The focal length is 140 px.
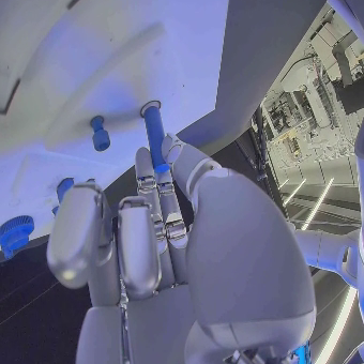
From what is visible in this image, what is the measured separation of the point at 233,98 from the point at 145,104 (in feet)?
0.570

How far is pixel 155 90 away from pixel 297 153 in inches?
148.36

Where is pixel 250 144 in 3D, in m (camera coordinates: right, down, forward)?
(0.342, -0.159, 0.663)

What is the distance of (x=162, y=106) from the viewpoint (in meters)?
0.148

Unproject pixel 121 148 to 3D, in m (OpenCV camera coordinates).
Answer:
(-0.075, -0.034, 0.171)

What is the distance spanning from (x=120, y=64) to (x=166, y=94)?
2.40 inches

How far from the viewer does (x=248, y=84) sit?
0.206 meters

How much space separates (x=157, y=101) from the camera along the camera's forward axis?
0.135m

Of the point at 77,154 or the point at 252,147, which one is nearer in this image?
the point at 77,154

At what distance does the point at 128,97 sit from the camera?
0.108 metres

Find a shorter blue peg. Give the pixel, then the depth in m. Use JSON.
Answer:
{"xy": [100, 133], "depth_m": 0.102}

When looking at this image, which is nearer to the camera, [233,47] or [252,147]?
[233,47]

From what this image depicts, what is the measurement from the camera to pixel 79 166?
141mm

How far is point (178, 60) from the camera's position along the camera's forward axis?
10.5cm

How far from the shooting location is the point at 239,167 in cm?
65.3

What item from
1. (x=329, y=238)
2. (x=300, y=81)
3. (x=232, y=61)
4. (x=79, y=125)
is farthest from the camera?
(x=300, y=81)

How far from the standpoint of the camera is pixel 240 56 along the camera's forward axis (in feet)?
0.439
